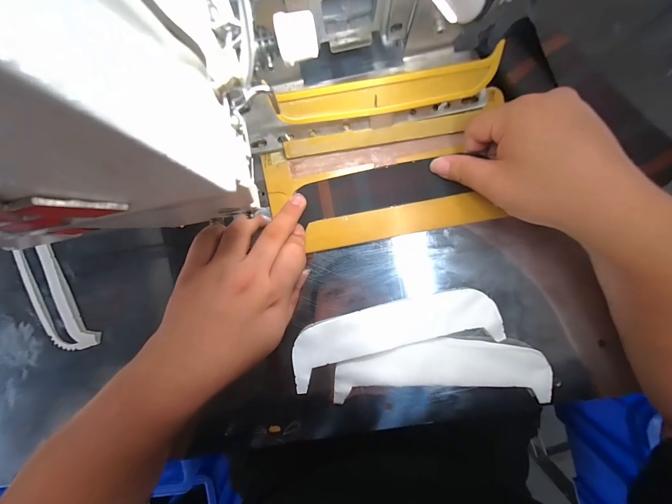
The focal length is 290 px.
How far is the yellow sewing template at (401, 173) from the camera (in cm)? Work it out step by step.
Opposite edges: (261, 157), (471, 117)
Physical span: about 19.5 cm
Span in pixels = sqrt((471 - 261)^2 + (157 - 117)^2) = 214 px
Distance from the camera = focal length * physical span / span in pixels = 290 * 19.5 / 214 = 26.4 cm
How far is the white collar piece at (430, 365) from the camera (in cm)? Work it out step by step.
Opposite edges: (334, 372), (552, 371)
Physical span: about 20.1 cm
Span in pixels = sqrt((552 - 334)^2 + (372 - 371)^2) = 218 px
Distance from the camera = focal length * physical span / span in pixels = 290 * 20.1 / 218 = 26.7 cm
